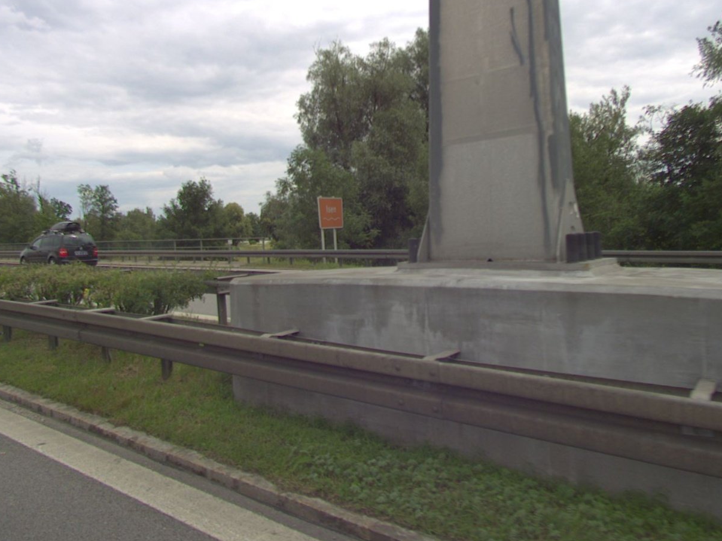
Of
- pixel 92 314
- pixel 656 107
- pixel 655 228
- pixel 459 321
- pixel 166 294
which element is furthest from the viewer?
pixel 656 107

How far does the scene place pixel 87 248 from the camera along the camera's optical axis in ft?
73.5

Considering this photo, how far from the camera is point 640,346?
298 cm

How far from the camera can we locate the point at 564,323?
319 cm

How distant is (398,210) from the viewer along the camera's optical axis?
165ft

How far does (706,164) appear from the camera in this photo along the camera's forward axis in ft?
107

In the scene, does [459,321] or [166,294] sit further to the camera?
[166,294]

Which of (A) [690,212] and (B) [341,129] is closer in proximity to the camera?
(A) [690,212]

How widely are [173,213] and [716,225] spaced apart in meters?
42.5

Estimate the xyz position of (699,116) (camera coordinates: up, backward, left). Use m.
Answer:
(8.42, -33.89, -18.94)

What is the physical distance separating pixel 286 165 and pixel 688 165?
74.4 feet

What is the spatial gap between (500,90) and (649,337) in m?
1.78

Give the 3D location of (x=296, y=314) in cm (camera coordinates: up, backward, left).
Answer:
(-67, -949, 103)

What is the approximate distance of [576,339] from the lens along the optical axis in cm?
316

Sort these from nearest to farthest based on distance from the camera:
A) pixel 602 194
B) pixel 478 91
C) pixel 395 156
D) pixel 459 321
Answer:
pixel 459 321, pixel 478 91, pixel 602 194, pixel 395 156

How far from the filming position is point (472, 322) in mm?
3525

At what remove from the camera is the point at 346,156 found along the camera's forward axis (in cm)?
4645

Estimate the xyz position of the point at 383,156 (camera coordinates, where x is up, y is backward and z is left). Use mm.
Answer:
(8414, -45122, -1630)

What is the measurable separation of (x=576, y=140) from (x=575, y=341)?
3806 centimetres

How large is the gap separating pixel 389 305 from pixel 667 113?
37.9 meters

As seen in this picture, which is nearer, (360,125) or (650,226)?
(650,226)

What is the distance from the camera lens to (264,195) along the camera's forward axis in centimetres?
5031

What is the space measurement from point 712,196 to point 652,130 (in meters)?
13.2
